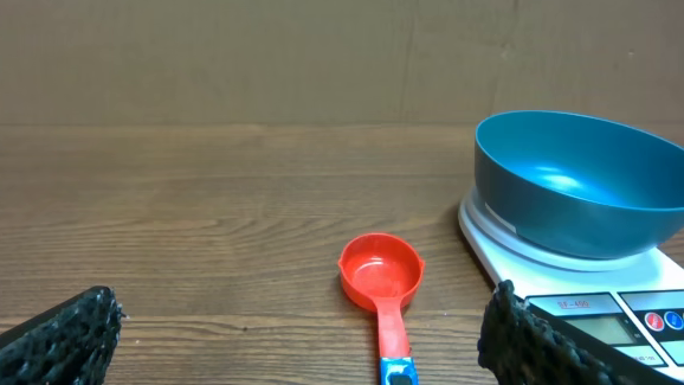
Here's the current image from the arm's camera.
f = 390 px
Query: the scoop at <380, 262> less than 0.13 metres from the end effector fingertips
Result: No.
Query: What's the forward offset of the blue bowl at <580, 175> from the fingertips along the tool axis? Reply in plain English.
Result: Only counting the approach direction, the blue bowl is forward of the fingertip plane by 0.270 metres.
Query: Is the fingertip distance to the white scale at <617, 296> shorter than 0.62 metres?
Result: Yes.
Query: Which side of the fingers is the blue bowl on, and how far over? Reply in plain English.
Result: The sideways correction needed to align the end effector with the blue bowl is 0.272 metres to the right.
